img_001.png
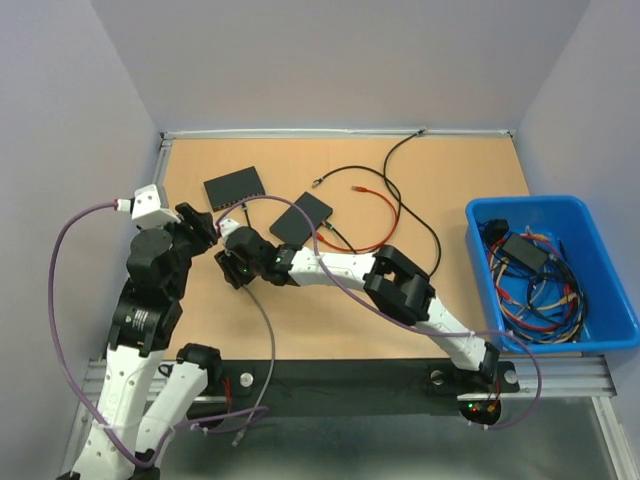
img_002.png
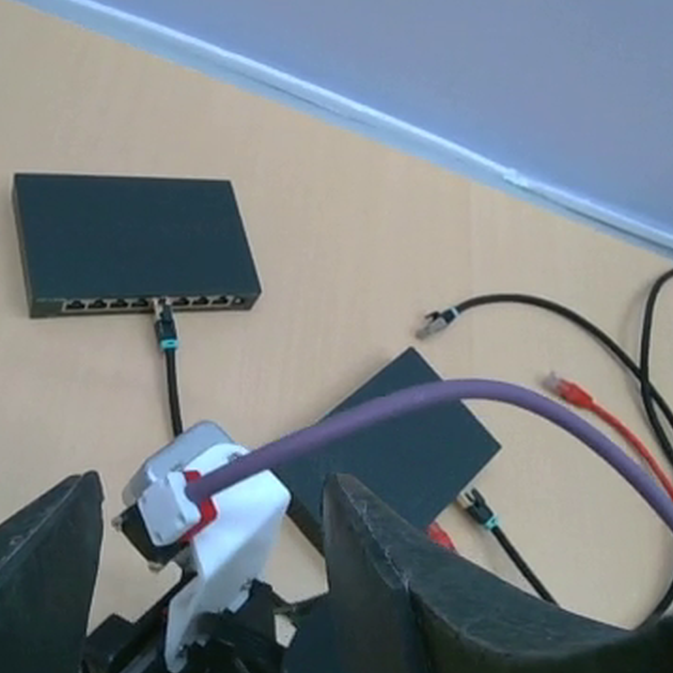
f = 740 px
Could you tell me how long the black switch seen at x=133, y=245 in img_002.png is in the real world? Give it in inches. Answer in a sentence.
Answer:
It's about 6.3 in long.
